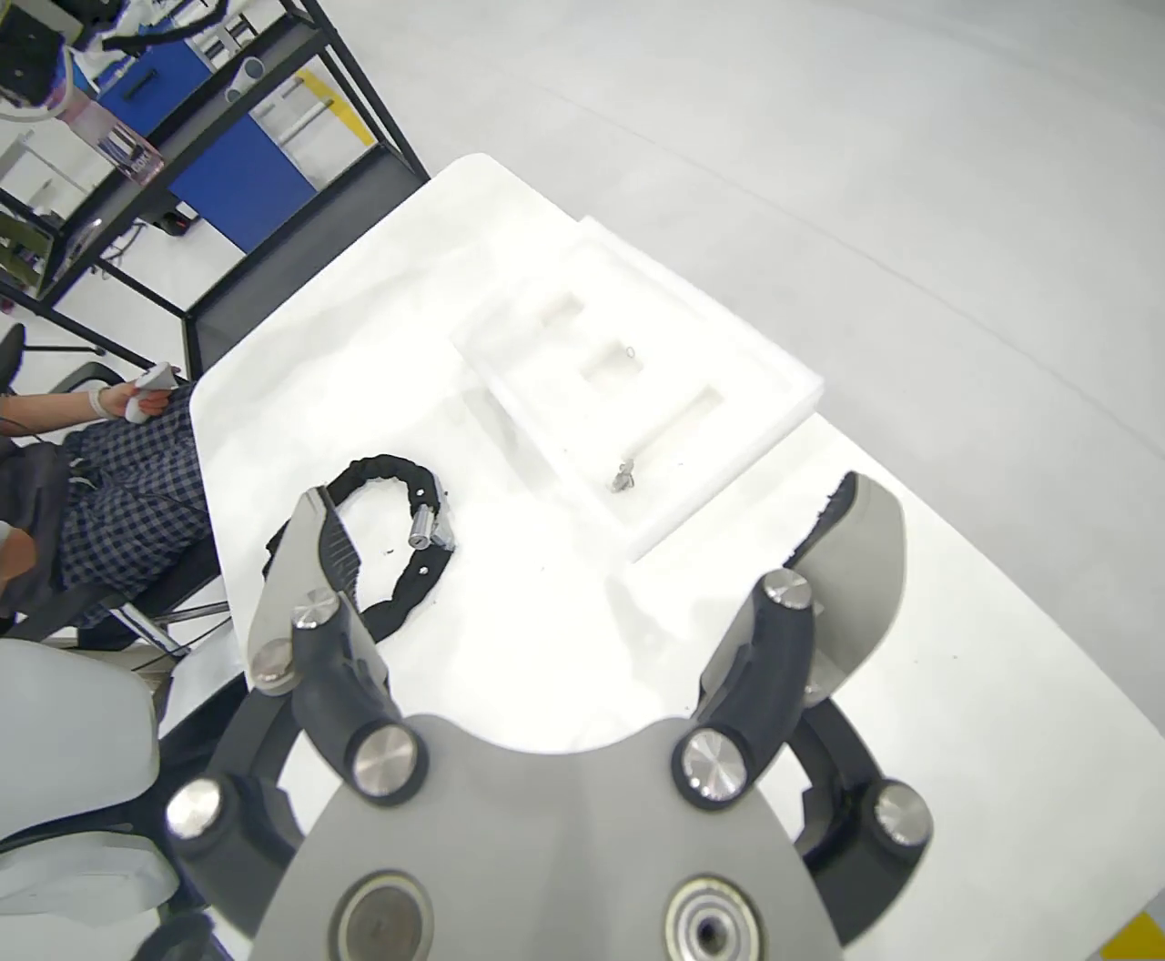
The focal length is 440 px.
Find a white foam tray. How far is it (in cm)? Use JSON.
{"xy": [604, 355], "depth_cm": 40.0}
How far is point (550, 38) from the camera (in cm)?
180.4
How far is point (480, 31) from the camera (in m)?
2.06
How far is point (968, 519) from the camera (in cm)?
75.6
